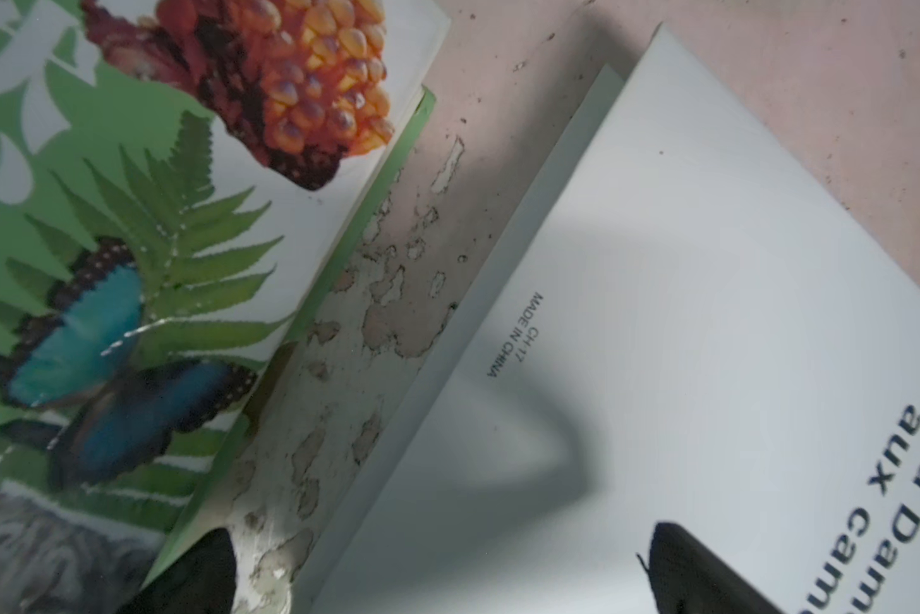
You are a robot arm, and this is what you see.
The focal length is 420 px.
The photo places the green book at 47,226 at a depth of seventy-nine millimetres.
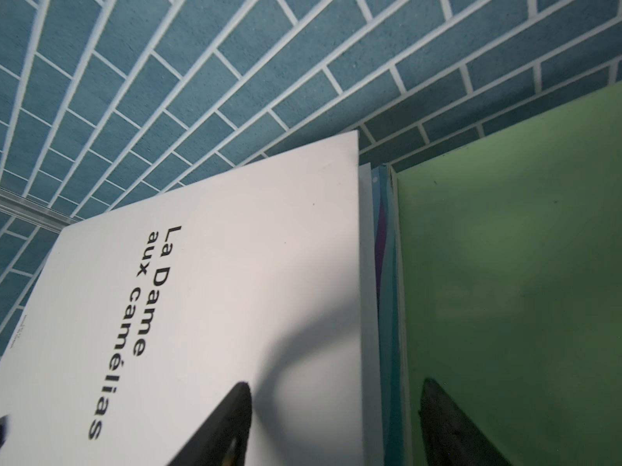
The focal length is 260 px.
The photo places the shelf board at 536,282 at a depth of one hundred eight millimetres.
